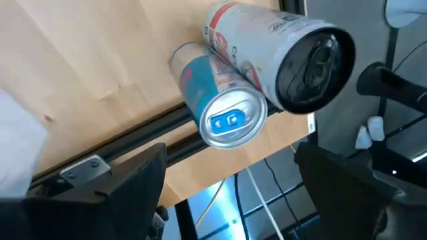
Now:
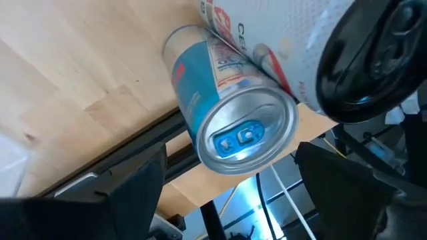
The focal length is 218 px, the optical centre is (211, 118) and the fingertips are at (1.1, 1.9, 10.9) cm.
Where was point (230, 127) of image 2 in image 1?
[222, 113]
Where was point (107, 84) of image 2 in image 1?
[121, 80]
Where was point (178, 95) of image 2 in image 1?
[183, 93]
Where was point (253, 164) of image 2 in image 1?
[236, 143]
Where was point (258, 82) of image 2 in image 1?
[242, 84]
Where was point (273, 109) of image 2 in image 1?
[251, 103]
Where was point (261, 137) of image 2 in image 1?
[242, 123]
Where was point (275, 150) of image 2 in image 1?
[251, 134]
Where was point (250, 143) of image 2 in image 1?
[235, 126]
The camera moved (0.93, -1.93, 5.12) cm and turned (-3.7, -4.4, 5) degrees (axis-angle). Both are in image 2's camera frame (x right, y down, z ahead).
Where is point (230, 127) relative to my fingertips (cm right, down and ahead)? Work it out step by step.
In image 1: (222, 113)
Lens distortion: small
Without the rotation = (222, 113) rotated by (3.7, 4.4, -5) degrees = (238, 97)
Parallax in y = 97 − 127 = -30 px
Pixels from centre = 97 − 118 = -21 px
Depth = (focal length × move down − pixels from centre × move ahead) / parallax = (218 × (-1.93) − (-21) × 5.12) / (-30) = (-420.74 − (-107.52)) / (-30) = -313.22 / (-30) = 10.4 cm
Right of the camera = (x − centre x) × depth / focal length = (230 − 211) × 10.4 / 218 = 0.9 cm
Down from the camera = (y − centre y) × depth / focal length = (127 − 118) × 10.4 / 218 = 0.4 cm
Offset = (right, down, depth) − fingertips = (0.9, 0.4, 10.4) − (1.1, 1.9, 10.9) = (-0.2, -1.5, -0.5) cm
Between the fingers? maybe
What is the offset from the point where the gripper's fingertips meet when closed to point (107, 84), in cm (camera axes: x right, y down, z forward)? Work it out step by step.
In image 1: (121, 80)
Lens distortion: small
Without the rotation = (121, 80) rotated by (3.7, 4.4, -5) degrees = (136, 74)
Parallax in x = 136 − 107 = 29 px
Pixels from centre = 136 − 211 = -75 px
Depth = (focal length × move right − pixels from centre × move ahead) / parallax = (218 × 0.93 − (-75) × 5.12) / 29 = (202.74 − (-384)) / 29 = 586.74 / 29 = 20.2 cm
Right of the camera ≈ -9.8 cm
Down from the camera ≈ -3.2 cm
Offset = (right, down, depth) − fingertips = (-9.8, -3.2, 20.2) − (1.1, 1.9, 10.9) = (-10.9, -5.1, 9.3) cm
Between the fingers? no
